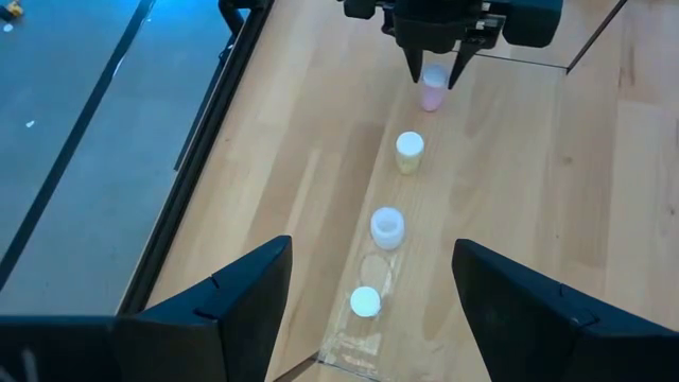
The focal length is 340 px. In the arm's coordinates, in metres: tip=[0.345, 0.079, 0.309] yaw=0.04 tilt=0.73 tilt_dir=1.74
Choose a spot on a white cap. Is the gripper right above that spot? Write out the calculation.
White cap: pixel (364, 301)
Where the gripper would land: (383, 306)
Error right in the image ≈ -0.017 m
Error up in the image ≈ 0.001 m
Image right, in the arm's axes = (cos(yaw), sin(yaw)) = (cos(0.04), sin(0.04)) = (0.999, 0.040)
Image up, in the arm's axes = (-sin(yaw), cos(yaw)) = (-0.040, 0.999)
Move = error right × image right + error up × image up = -0.017 × (0.999, 0.040) + 0.001 × (-0.040, 0.999) = (-0.017, 0.000) m
Target = tip + move = (0.345, 0.079) + (-0.017, 0.000) = (0.328, 0.079) m
Distance to move = √((-0.017)² + 0.000²) = 0.017 m
Lined up (within 0.02 m)? 0.017 < 0.02, so yes
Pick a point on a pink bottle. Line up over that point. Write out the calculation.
Pink bottle: pixel (435, 74)
Where the gripper would land: (383, 306)
Error right in the image ≈ 0.067 m
Error up in the image ≈ 0.233 m
Image right, in the arm's axes = (cos(yaw), sin(yaw)) = (cos(0.04), sin(0.04)) = (0.999, 0.040)
Image up, in the arm's axes = (-sin(yaw), cos(yaw)) = (-0.040, 0.999)
Move = error right × image right + error up × image up = 0.067 × (0.999, 0.040) + 0.233 × (-0.040, 0.999) = (0.058, 0.235) m
Target = tip + move = (0.345, 0.079) + (0.058, 0.235) = (0.403, 0.314) m
Distance to move = √(0.058² + 0.235²) = 0.242 m
Already lined up (within 0.02 m)? 0.242 ≥ 0.02, so no
